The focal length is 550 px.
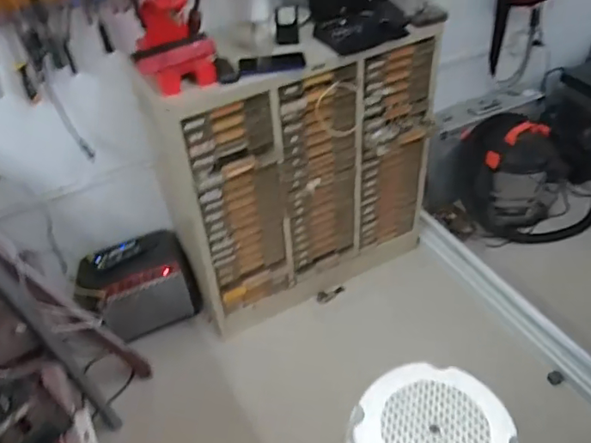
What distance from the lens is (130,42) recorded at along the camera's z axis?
1485 millimetres

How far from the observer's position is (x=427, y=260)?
195.8cm

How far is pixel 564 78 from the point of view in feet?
7.689

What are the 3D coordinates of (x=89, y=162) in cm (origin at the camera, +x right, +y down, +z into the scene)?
(-59.3, -17.0, 158.8)

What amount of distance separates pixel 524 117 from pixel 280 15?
1.319 meters

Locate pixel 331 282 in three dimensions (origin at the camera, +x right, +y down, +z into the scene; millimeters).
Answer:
(126, 213, 1941)

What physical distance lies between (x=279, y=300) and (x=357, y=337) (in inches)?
12.66

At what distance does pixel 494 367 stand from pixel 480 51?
117.2cm

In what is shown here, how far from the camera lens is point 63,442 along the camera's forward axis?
3.839 ft

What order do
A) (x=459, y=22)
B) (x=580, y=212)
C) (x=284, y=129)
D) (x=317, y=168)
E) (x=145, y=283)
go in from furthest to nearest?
(x=580, y=212) > (x=459, y=22) > (x=145, y=283) > (x=317, y=168) > (x=284, y=129)

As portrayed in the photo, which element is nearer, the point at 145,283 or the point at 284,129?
the point at 284,129

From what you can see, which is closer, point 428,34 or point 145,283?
point 428,34

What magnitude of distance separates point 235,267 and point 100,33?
2.450 feet

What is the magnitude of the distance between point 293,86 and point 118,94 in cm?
52.5

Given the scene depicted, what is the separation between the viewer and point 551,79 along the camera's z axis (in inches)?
93.94

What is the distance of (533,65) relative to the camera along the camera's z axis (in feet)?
7.248

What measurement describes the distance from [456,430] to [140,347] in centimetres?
106.2

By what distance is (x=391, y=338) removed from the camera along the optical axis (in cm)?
192.3

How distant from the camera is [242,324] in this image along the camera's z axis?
1804mm

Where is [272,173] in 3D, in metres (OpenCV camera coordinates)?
(-0.063, -0.131, 1.514)

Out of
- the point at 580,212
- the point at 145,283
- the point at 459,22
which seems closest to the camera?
the point at 145,283

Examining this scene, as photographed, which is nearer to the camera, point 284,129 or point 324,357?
point 284,129

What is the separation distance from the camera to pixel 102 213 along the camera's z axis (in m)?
1.735
